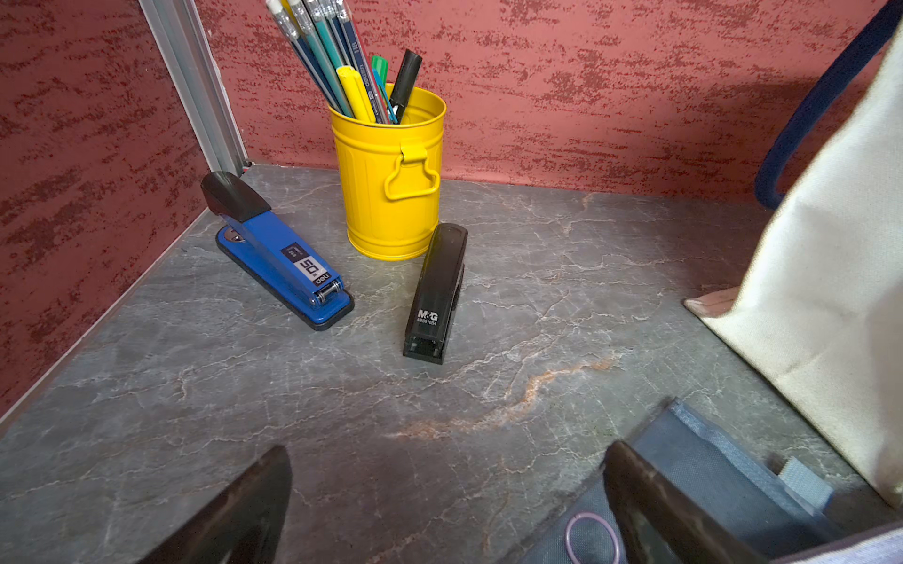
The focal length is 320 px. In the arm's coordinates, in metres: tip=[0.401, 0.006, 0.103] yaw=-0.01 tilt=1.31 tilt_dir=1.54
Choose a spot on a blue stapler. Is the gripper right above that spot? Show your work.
Blue stapler: at (255, 239)
Where the gripper would land: (433, 537)
Gap right in the image ≈ -0.137 m
Gap up in the image ≈ 0.153 m
Image right, in the arm's axes = (cos(yaw), sin(yaw)) = (cos(-0.01), sin(-0.01)) = (1.000, -0.010)
Image up, in the arm's axes = (-sin(yaw), cos(yaw)) = (0.010, 1.000)
Move = gap right × image right + gap up × image up = -0.137 × (1.000, -0.010) + 0.153 × (0.010, 1.000) = (-0.135, 0.154) m
Goal = tip + move = (0.401, 0.006) + (-0.135, 0.154) = (0.266, 0.160) m
Distance to move = √((-0.135)² + 0.154²) = 0.205 m
Lined up (within 0.02 m)? 0.205 ≥ 0.02, so no
